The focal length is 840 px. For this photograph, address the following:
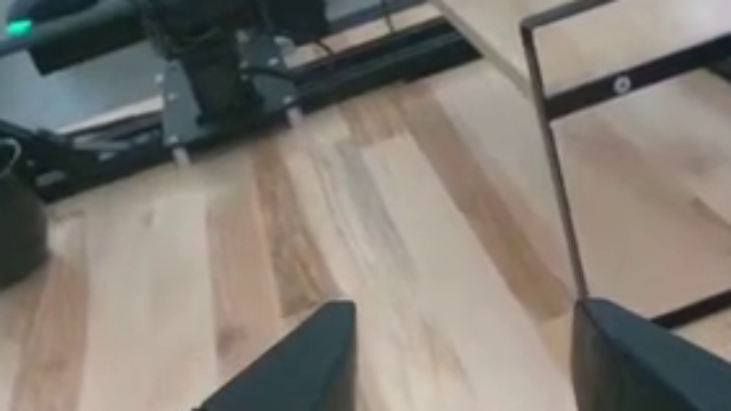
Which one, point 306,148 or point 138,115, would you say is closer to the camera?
point 306,148

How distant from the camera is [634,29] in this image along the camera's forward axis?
0.375 m

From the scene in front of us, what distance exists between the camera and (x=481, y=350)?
450 millimetres

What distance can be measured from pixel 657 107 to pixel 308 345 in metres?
0.570

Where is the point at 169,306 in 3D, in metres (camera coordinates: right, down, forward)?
(-0.132, 0.068, 0.569)

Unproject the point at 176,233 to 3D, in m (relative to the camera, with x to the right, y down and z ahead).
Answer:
(-0.144, 0.022, 0.648)

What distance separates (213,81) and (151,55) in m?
0.329

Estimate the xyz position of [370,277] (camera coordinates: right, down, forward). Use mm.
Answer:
(4, 45, 531)

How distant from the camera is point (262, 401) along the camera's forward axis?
0.251 ft

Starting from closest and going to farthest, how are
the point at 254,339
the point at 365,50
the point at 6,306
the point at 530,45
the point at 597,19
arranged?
the point at 530,45 < the point at 597,19 < the point at 254,339 < the point at 6,306 < the point at 365,50

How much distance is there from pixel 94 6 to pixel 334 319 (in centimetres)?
104.4

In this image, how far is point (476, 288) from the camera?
49.5 centimetres

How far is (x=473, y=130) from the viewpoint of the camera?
0.659 meters

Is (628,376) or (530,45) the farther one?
(530,45)

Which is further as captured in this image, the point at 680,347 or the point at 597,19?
the point at 597,19

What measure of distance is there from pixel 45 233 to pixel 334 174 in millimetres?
237

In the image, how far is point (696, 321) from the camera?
0.423 metres

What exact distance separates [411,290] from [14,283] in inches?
13.03

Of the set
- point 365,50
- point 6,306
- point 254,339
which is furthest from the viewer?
point 365,50

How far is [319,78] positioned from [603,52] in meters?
0.458

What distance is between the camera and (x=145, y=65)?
1.018 m

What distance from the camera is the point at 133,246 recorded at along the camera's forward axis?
65.1 centimetres

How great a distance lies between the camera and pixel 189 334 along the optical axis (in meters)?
0.534
